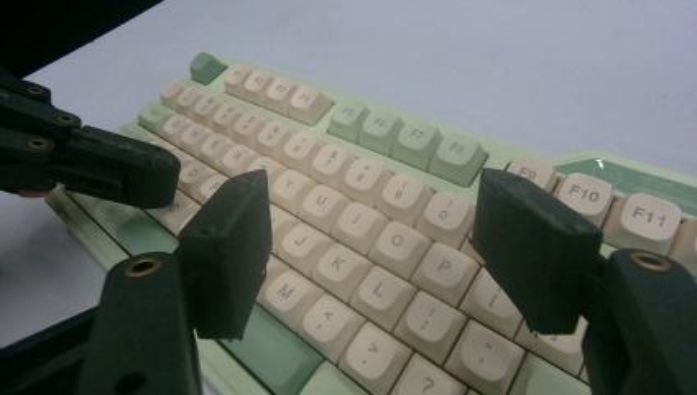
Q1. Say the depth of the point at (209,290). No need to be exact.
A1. 7 cm.

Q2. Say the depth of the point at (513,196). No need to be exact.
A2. 8 cm.

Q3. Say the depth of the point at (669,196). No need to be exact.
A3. 12 cm.

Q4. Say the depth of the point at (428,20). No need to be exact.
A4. 29 cm.

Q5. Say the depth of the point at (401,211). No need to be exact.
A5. 14 cm.

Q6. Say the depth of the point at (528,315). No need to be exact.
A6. 7 cm.

